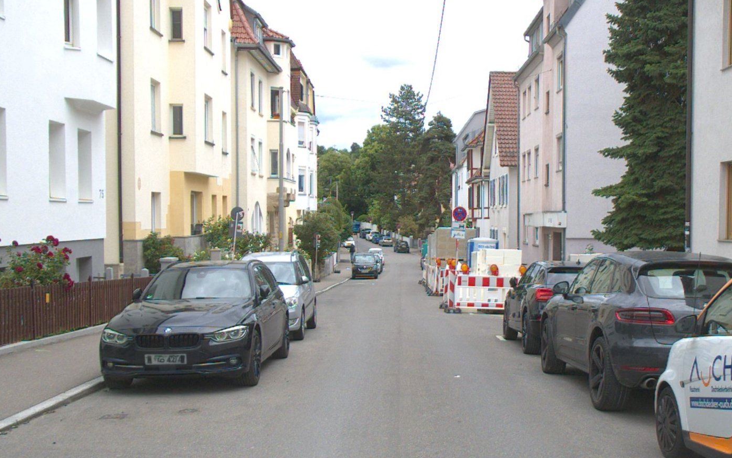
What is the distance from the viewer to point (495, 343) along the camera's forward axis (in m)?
15.5

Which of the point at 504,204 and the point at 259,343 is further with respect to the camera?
the point at 504,204

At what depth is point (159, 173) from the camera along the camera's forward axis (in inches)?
1126

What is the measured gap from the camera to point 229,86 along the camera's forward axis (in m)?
37.8

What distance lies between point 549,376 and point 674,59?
13.6m

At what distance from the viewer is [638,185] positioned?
22.6 meters

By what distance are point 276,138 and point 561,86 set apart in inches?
797

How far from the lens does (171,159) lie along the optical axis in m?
30.0

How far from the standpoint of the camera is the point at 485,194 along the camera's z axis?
63013 millimetres

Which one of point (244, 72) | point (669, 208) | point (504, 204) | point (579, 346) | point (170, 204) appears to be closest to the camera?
point (579, 346)

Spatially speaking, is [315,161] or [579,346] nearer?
[579,346]

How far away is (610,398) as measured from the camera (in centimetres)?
844

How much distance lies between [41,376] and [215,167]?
2261 cm

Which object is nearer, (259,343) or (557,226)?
(259,343)

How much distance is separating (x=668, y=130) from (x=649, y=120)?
0.83 metres

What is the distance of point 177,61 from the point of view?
30002mm

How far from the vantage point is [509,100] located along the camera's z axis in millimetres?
49439

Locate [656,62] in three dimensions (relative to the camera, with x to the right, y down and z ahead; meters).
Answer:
(7.68, -4.17, 22.15)

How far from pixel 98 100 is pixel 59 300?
6.69 meters

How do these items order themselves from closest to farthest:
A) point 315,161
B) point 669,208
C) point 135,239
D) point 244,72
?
1. point 669,208
2. point 135,239
3. point 244,72
4. point 315,161

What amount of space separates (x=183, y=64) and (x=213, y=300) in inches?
812

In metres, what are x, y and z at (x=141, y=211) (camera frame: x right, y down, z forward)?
(-6.87, -0.50, 26.66)

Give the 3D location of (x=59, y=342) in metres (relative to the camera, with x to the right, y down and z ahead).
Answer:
(-4.92, 1.74, 14.00)
